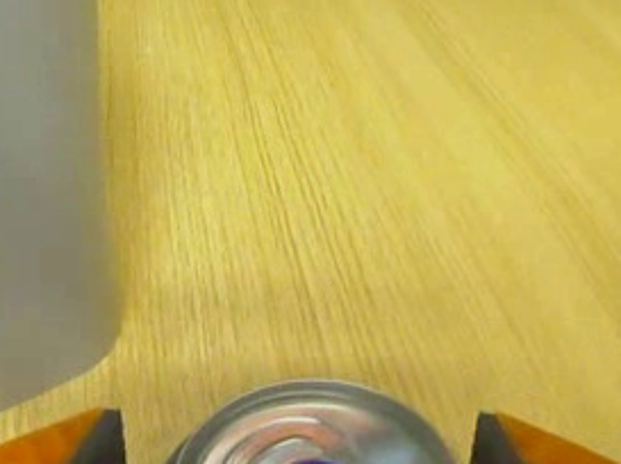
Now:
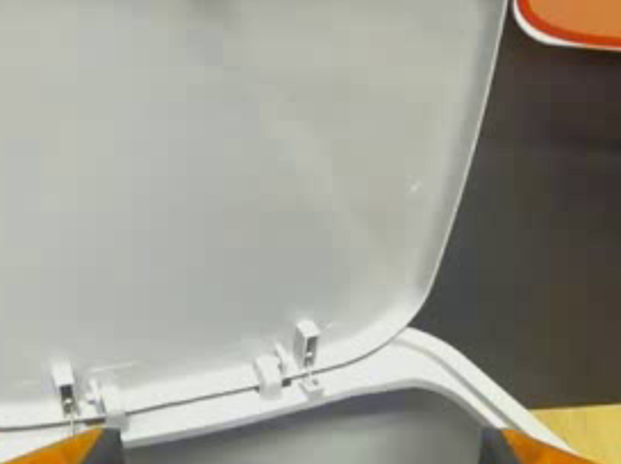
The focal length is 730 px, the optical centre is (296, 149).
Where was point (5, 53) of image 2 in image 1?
out of view
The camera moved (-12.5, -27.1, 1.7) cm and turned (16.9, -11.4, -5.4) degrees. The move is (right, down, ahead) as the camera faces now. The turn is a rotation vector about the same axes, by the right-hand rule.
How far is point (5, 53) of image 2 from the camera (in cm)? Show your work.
Same point in image 1: out of view, so can't triangulate
Depth by eye ≈ 17.1 cm
